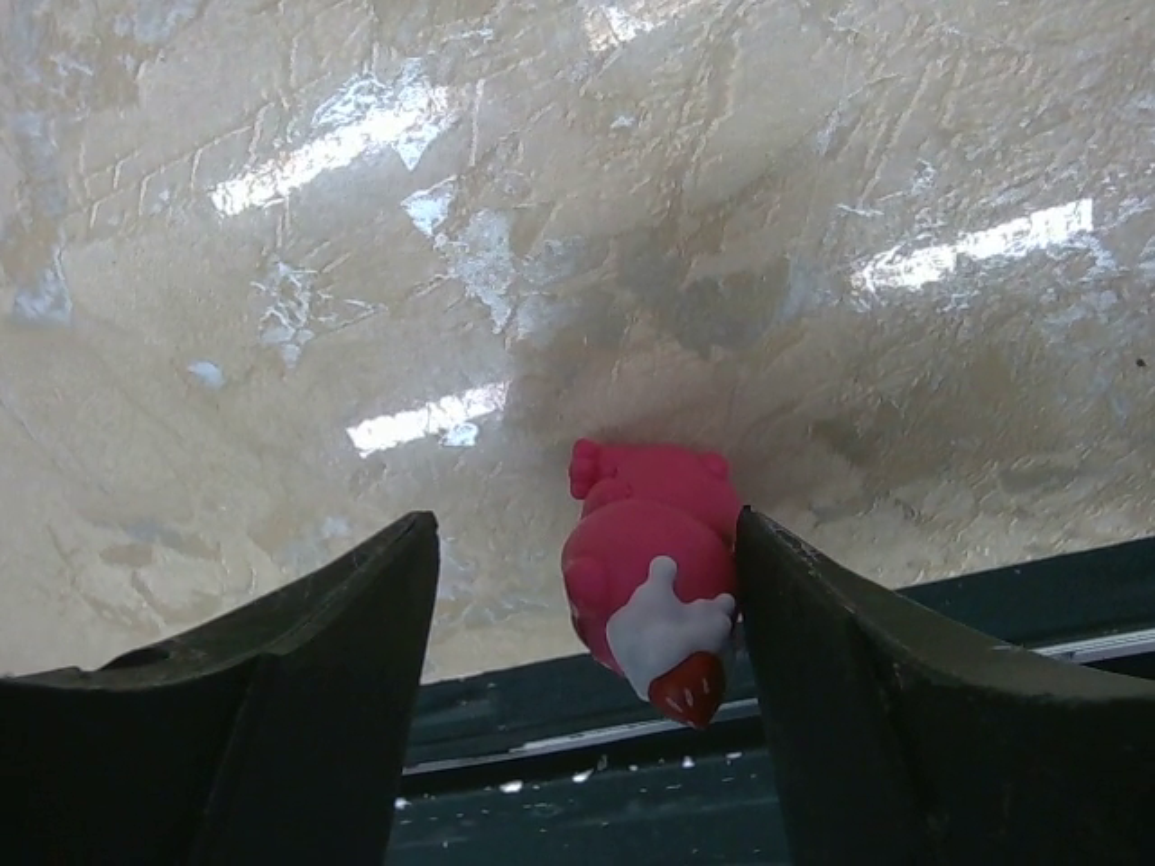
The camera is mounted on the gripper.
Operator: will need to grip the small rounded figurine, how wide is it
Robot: 3.4cm
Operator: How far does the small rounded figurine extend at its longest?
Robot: 5.3cm
